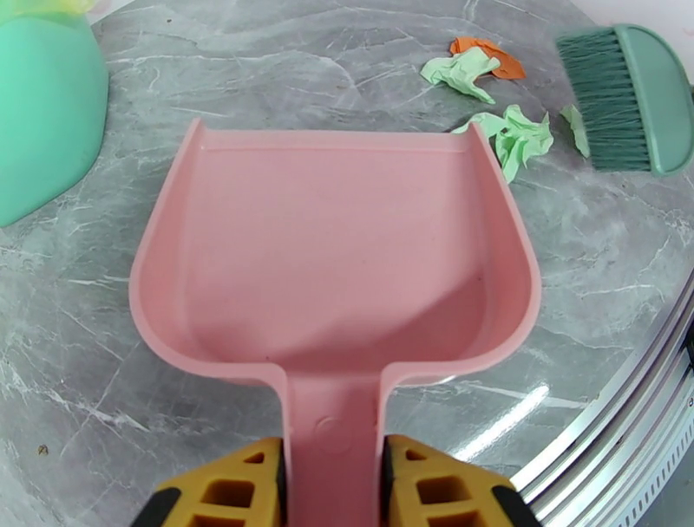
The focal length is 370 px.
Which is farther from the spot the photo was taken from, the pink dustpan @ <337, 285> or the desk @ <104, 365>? desk
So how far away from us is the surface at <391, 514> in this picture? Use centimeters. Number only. 6.6
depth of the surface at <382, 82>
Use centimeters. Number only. 29.2
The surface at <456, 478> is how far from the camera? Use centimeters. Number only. 6.7
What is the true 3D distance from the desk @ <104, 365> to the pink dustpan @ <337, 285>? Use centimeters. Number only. 19.9
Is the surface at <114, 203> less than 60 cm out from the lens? yes
